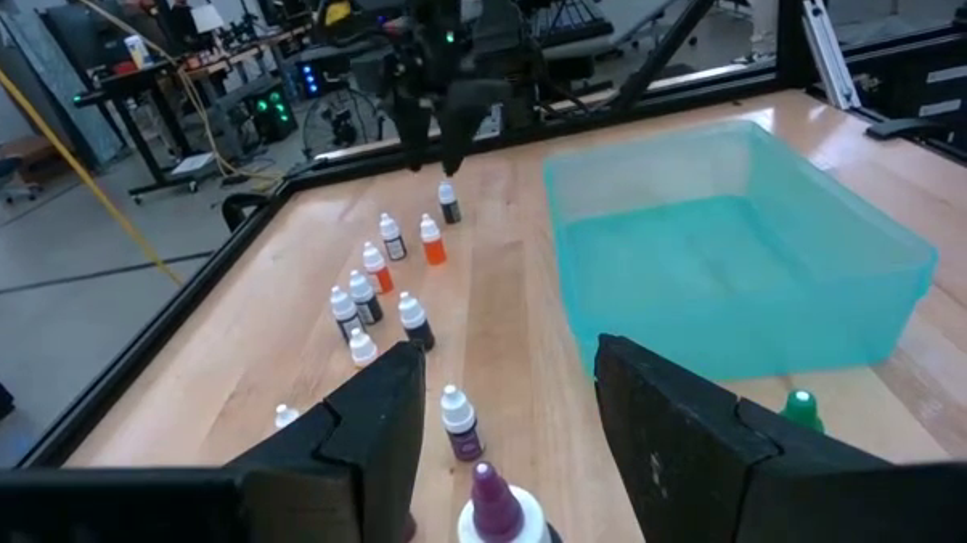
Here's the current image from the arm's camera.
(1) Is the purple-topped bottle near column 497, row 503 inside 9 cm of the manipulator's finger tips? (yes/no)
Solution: Yes
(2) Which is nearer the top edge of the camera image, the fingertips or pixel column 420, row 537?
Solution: The fingertips
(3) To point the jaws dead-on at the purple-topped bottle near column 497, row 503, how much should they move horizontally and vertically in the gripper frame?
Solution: Right: 0.1 cm, down: 5.9 cm
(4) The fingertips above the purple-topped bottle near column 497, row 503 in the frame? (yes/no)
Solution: Yes
